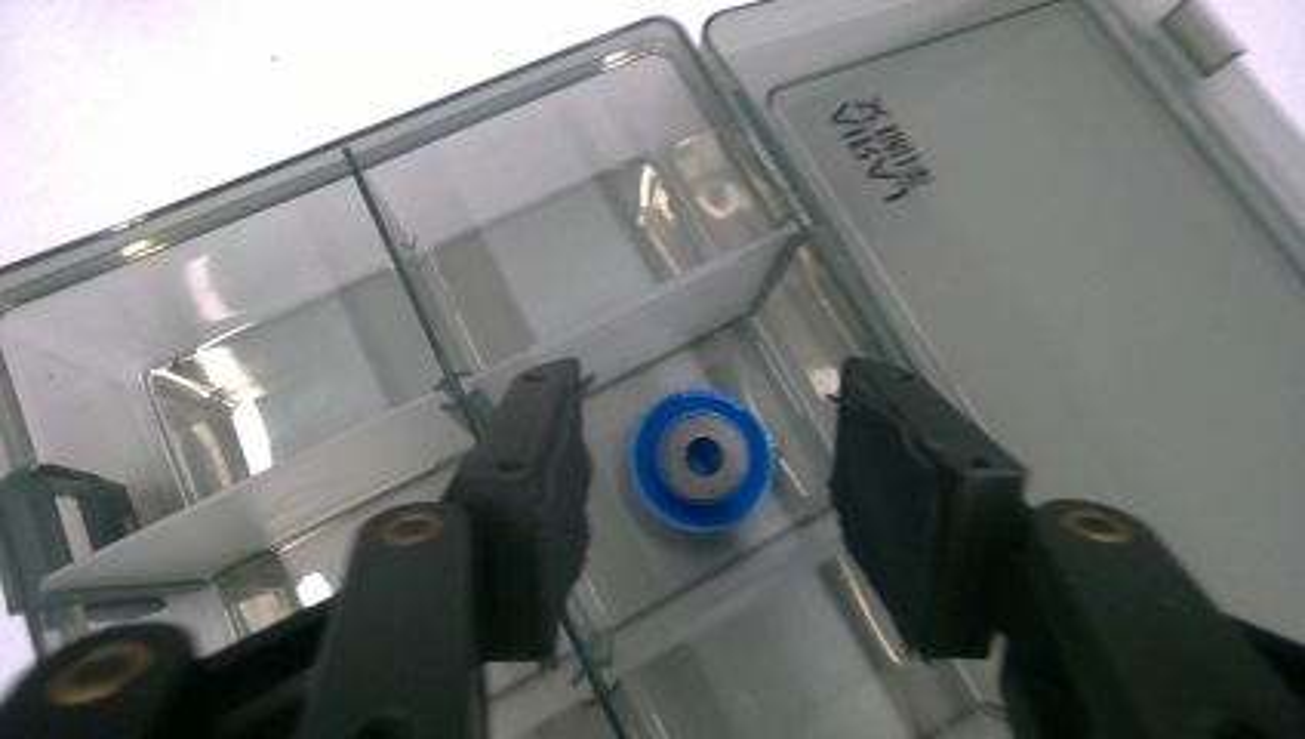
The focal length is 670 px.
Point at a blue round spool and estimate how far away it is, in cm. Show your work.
Location: (703, 515)
Endpoints: (651, 410), (751, 510)
Size in the image = sqrt((751 - 651)**2 + (510 - 410)**2) = 141 px
Actual size ~ 2.9 cm
Distance from the camera = focal length * actual size / size in the image = 670 * 2.9 / 141 = 13.8 cm
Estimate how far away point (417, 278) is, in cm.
14.3
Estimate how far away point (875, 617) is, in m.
0.14
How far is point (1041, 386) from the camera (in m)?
0.15
